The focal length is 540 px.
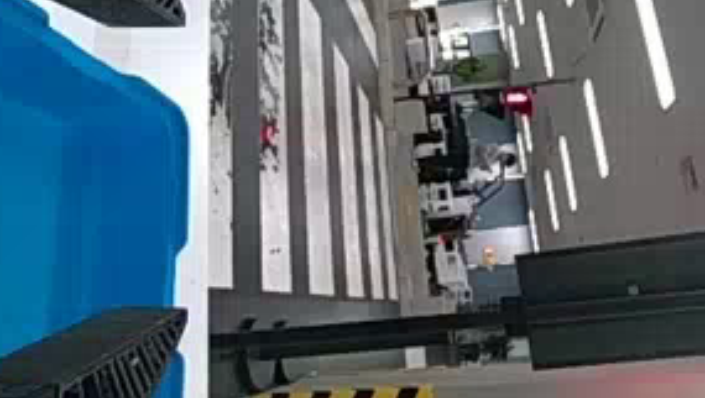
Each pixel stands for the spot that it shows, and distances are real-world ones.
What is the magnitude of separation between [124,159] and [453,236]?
659.6 centimetres

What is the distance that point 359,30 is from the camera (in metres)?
5.88

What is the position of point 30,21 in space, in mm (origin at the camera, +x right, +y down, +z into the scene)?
(-188, -105, 315)

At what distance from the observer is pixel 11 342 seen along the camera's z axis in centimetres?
36.3

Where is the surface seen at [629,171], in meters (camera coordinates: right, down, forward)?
(2.509, -0.246, 4.734)

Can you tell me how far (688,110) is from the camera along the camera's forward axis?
362.2cm

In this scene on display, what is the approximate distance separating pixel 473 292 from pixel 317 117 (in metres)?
3.80

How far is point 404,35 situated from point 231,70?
14.522 ft

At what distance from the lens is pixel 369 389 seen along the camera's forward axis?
7.525 ft

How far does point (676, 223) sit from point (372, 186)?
2.83 m

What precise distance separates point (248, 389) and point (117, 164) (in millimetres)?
2124

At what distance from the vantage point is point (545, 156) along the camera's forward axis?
6.41 meters

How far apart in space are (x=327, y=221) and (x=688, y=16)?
2.88 meters

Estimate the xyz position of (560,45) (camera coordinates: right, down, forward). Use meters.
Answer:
(2.419, -1.787, 6.034)

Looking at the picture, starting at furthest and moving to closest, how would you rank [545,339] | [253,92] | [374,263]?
[374,263], [253,92], [545,339]

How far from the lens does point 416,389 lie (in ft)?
7.37

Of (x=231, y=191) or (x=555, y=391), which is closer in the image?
(x=555, y=391)

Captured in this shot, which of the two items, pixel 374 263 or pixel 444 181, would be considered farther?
pixel 444 181

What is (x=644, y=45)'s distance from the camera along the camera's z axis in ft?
13.71

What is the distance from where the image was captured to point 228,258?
2.37 meters

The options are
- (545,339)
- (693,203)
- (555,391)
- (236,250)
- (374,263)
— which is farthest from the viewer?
(374,263)

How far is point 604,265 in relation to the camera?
154.9 centimetres

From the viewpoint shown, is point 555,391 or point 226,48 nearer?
point 555,391
